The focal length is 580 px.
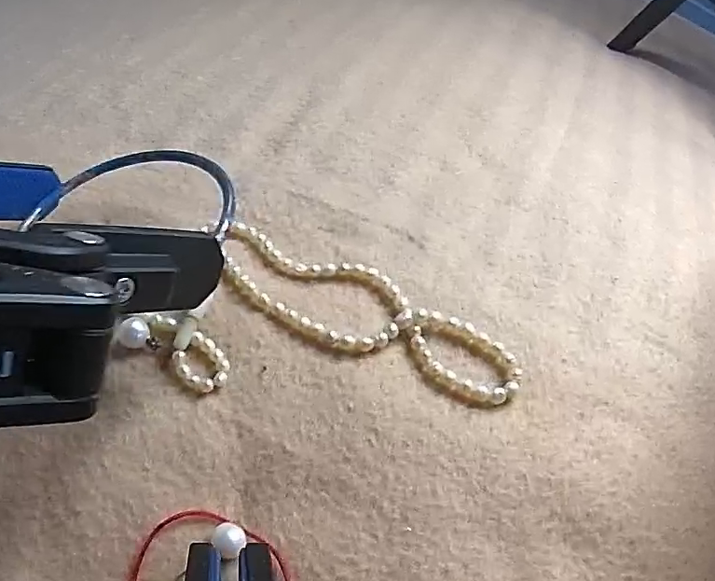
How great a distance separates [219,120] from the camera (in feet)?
0.709

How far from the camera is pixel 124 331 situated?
14.7 centimetres

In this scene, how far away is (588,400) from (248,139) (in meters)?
0.147

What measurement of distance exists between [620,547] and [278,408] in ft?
0.322

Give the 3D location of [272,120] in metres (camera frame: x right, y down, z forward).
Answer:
(-0.030, -0.067, 0.218)

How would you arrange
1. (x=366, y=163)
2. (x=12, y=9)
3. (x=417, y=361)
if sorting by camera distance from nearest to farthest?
(x=417, y=361) < (x=366, y=163) < (x=12, y=9)

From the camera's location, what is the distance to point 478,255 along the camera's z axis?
0.183 meters

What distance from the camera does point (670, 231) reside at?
0.682 feet

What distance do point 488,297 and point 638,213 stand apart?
0.296 feet

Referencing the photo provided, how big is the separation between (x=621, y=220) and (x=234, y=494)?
0.172 meters

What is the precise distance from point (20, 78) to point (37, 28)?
0.210 feet

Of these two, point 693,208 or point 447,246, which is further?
point 693,208

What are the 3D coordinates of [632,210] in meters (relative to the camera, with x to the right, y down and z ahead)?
(0.111, -0.036, 0.211)

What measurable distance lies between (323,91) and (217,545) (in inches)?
7.28

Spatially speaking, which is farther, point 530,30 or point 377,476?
point 530,30

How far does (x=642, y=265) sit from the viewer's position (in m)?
0.192

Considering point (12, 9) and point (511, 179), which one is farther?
point (12, 9)

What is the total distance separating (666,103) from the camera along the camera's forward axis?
0.928ft

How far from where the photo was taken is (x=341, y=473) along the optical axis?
13.3 cm

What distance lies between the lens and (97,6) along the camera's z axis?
29.2 cm

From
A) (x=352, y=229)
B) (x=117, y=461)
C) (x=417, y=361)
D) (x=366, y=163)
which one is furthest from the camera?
(x=366, y=163)

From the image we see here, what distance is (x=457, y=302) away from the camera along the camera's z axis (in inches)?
6.67

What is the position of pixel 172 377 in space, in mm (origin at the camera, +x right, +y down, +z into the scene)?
(-48, 22, 144)
